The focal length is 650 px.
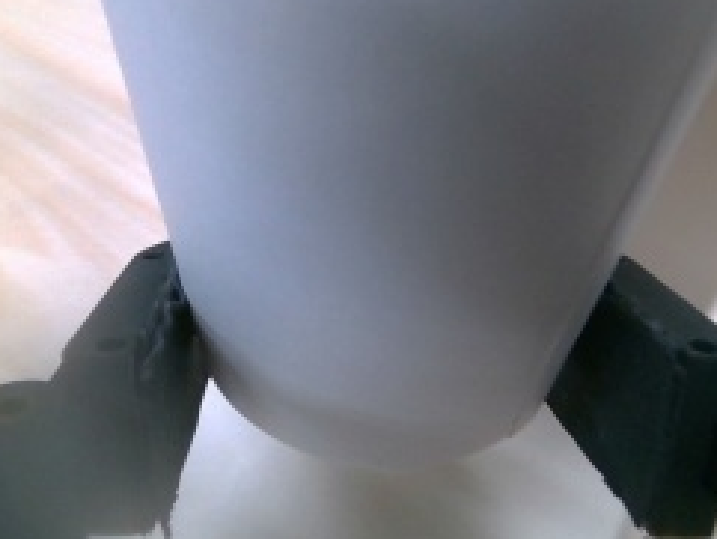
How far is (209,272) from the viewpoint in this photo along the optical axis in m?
0.07

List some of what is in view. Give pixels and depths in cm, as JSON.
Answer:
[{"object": "bottom cup", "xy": [388, 159], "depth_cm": 5.0}]

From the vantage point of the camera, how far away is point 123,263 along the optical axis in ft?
0.59

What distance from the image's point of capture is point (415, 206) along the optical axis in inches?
2.10

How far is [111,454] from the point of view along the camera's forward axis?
0.07 metres

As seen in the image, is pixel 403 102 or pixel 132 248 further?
pixel 132 248

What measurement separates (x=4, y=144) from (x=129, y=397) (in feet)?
0.62

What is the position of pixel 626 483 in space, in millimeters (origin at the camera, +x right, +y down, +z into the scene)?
(32, 26, 81)

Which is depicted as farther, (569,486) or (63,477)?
(569,486)

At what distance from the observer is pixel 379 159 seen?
50mm

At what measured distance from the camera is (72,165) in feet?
0.69

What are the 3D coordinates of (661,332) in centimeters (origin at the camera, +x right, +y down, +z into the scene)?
(3.4, 0.7, 7.6)

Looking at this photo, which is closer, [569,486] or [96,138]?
[569,486]

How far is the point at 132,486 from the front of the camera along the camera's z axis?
0.238ft

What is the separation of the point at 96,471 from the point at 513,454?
0.09 m

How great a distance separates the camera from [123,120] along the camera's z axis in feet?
0.75

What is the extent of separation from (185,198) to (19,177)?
0.17 metres
